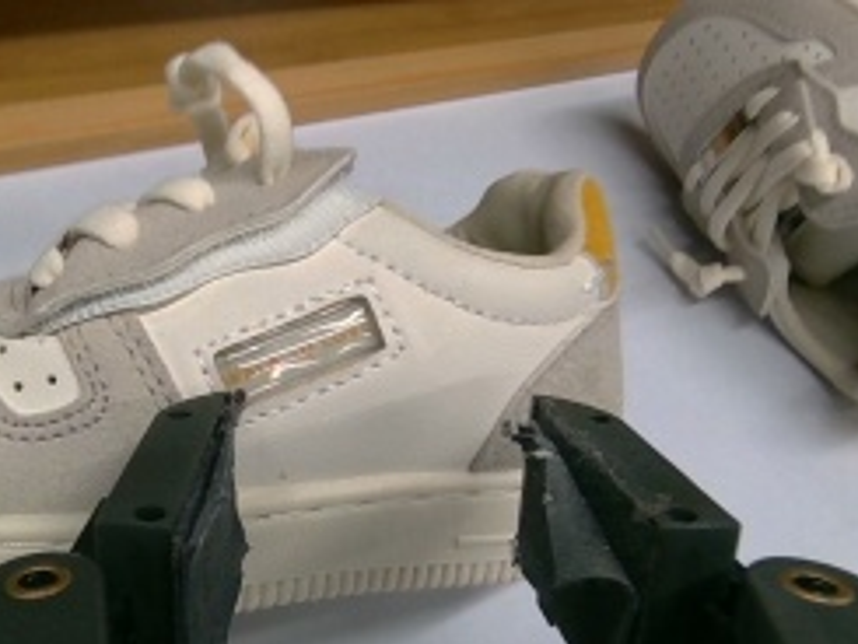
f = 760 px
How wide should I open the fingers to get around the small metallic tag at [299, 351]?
around 1.0 cm

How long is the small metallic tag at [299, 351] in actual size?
around 2.8 cm

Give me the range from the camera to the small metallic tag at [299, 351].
around 12.4 cm

